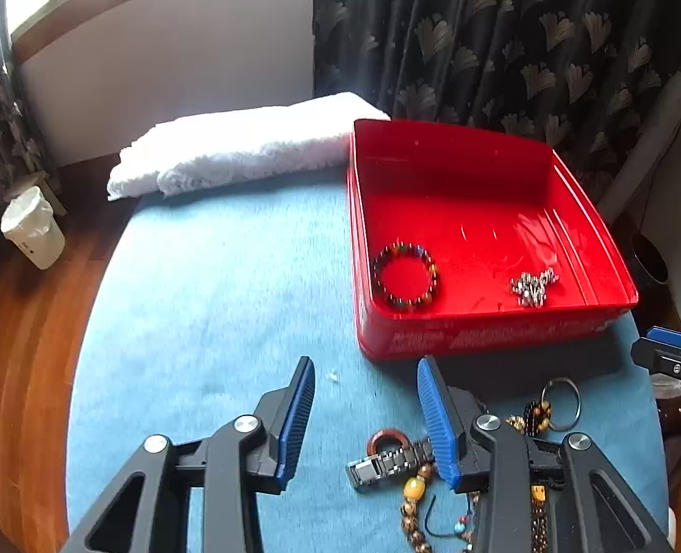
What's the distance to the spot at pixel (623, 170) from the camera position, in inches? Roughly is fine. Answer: about 28 in
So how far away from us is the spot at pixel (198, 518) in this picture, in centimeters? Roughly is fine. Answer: about 15 cm
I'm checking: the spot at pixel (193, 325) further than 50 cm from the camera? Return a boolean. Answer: false
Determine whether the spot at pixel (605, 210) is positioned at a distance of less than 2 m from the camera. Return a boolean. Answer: true
